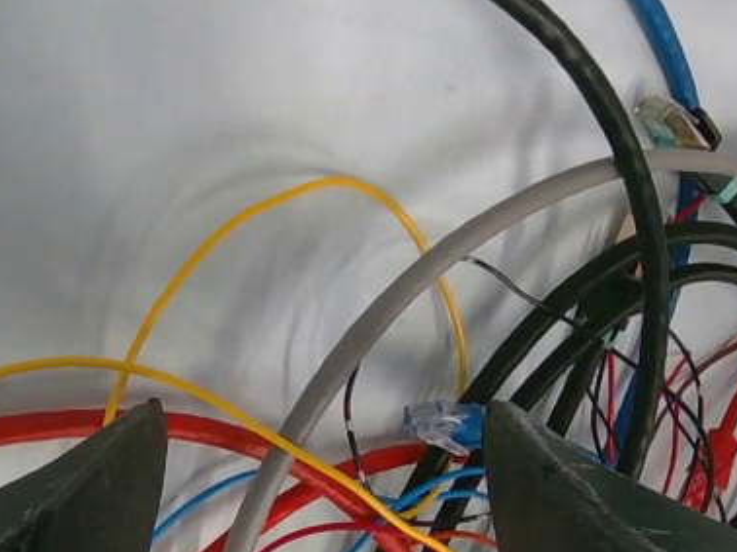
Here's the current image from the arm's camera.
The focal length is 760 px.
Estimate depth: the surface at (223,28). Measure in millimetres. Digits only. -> 149
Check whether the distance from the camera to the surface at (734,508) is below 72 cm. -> yes
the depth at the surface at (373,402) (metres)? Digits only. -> 0.199
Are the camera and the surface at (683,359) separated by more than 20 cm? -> yes
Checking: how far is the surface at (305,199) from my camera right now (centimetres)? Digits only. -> 17.1
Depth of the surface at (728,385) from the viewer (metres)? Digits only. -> 0.311
